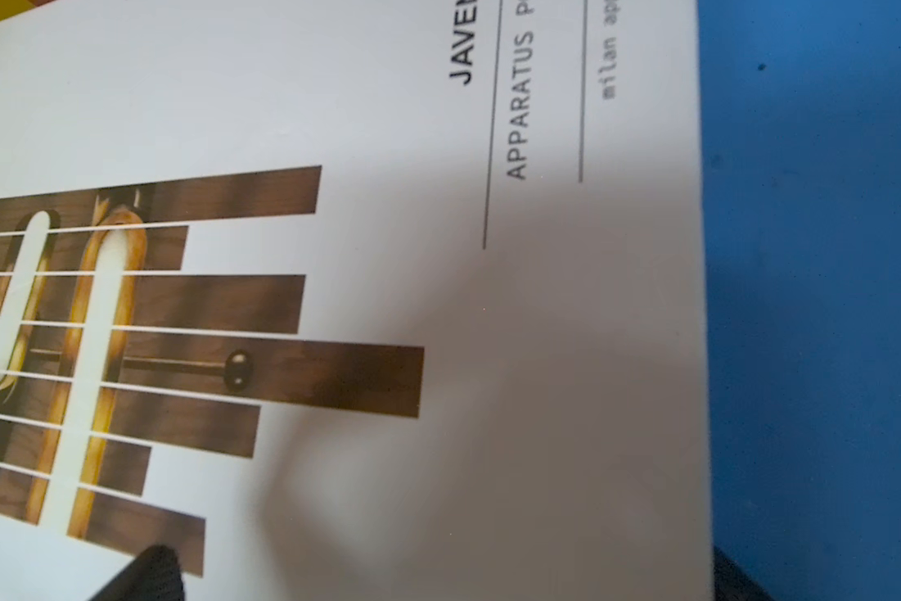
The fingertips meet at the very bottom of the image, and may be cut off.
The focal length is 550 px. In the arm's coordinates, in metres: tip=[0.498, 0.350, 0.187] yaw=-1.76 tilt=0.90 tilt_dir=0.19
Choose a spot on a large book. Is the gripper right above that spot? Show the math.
Large book: at (254, 81)
Spot straight below the gripper: (420, 573)
Gap right in the picture: about -0.045 m
Gap up in the picture: about 0.104 m
Picture right, in the arm's axes = (cos(yaw), sin(yaw)) = (cos(-1.76), sin(-1.76)) = (-0.188, -0.982)
Picture up, in the arm's axes = (-sin(yaw), cos(yaw)) = (0.982, -0.188)
Move = gap right * picture right + gap up * picture up = -0.045 * (-0.188, -0.982) + 0.104 * (0.982, -0.188) = (0.111, 0.025) m
New position = tip + move = (0.498, 0.350) + (0.111, 0.025) = (0.609, 0.375) m
Distance to move = sqrt(0.111^2 + 0.025^2) = 0.114 m
Lined up (within 0.02 m)? 0.114 >= 0.02, so no
